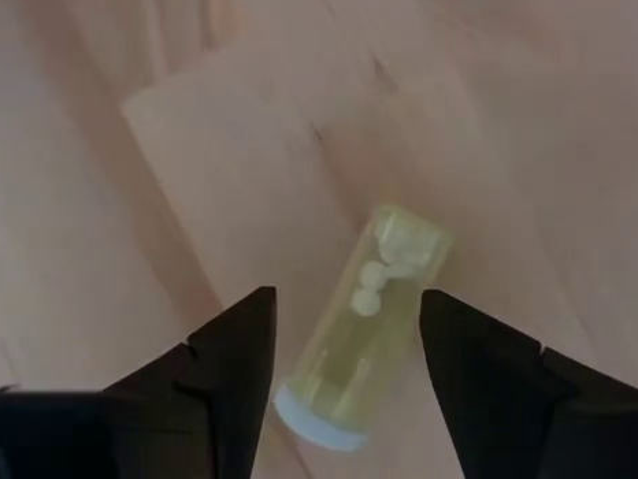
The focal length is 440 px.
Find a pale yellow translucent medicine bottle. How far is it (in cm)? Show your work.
Position in the image: (333, 389)
Edges: (308, 440), (421, 219)
Size in pixels = √((421 - 308)² + (440 - 219)²) = 248 px
Actual size ≈ 7.4 cm
Distance = focal length × actual size / size in pixels = 440 × 7.4 / 248 = 13.1 cm
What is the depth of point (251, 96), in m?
0.135
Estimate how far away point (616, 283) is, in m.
0.134
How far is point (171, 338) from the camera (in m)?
0.142
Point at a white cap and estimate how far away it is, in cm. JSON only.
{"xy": [311, 426], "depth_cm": 13.2}
